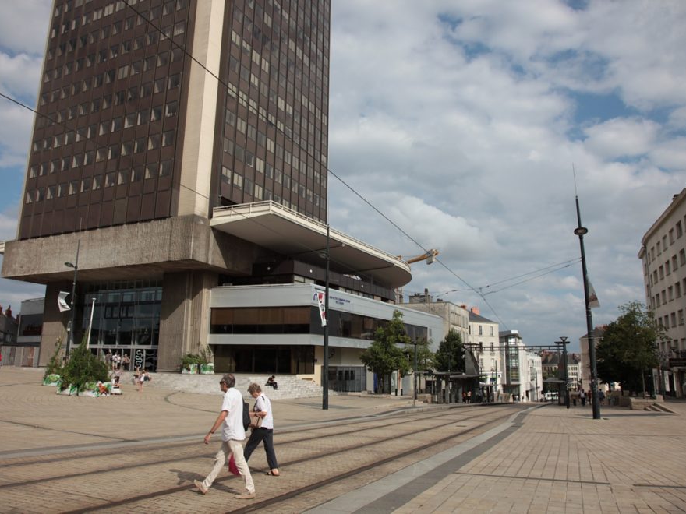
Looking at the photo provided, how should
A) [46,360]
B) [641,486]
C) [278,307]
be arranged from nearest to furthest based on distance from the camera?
[641,486] → [278,307] → [46,360]

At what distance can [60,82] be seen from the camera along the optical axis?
54.6m

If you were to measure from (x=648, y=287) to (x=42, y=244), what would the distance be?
7290cm

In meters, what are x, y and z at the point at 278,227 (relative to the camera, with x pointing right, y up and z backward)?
(-5.67, 2.57, -45.39)

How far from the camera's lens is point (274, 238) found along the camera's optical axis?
48.2 m

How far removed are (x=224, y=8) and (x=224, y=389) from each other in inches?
1949

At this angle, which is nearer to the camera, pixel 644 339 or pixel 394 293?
pixel 644 339

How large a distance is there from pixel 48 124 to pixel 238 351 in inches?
1259

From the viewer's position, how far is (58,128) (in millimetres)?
53334

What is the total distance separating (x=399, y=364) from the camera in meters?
42.2

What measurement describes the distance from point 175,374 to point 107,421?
23517 mm

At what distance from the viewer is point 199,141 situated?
44472mm

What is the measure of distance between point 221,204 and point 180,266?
6.53m

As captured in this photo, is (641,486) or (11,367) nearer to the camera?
(641,486)

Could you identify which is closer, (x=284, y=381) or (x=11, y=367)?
(x=284, y=381)

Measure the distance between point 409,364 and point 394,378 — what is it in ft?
47.5

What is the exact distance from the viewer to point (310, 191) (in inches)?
2371

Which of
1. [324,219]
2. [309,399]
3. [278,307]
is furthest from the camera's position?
[324,219]

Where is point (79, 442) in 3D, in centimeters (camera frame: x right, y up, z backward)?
(-614, -432, -1191)

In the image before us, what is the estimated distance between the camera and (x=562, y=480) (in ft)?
27.5

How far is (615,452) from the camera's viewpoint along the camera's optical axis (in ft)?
38.8

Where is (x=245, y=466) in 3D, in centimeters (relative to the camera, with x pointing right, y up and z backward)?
(-135, -289, -711)

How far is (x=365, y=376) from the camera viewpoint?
54.2 m
